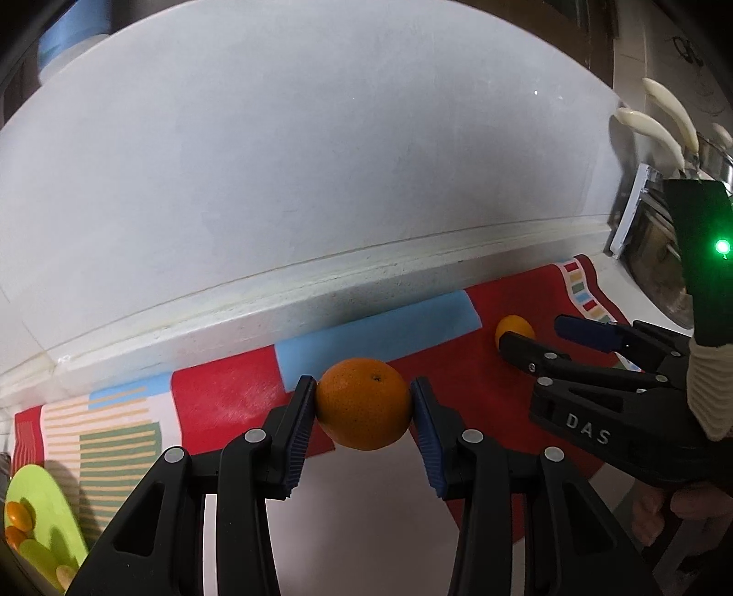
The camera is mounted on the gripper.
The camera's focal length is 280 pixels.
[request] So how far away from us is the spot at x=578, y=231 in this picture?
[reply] 26.7cm
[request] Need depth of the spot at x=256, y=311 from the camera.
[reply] 18.0cm
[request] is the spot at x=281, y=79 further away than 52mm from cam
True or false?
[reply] True
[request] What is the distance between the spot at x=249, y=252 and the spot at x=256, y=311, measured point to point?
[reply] 4.0cm
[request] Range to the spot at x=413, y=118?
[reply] 14.1cm
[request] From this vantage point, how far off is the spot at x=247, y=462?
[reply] 6.3cm
